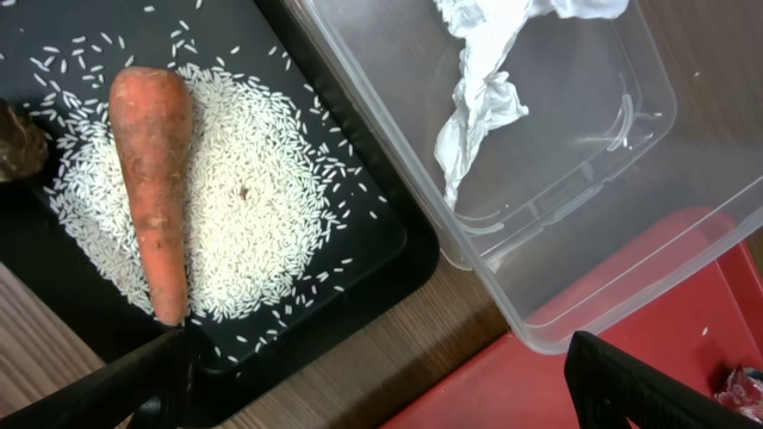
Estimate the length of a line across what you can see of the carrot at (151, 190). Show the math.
Real size ≈ 12.5 cm
Opposite edges: (151, 68), (151, 296)
Size in the image = 296 − 68 = 228 px
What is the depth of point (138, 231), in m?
0.207
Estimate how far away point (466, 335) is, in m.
0.282
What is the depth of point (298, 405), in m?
0.273
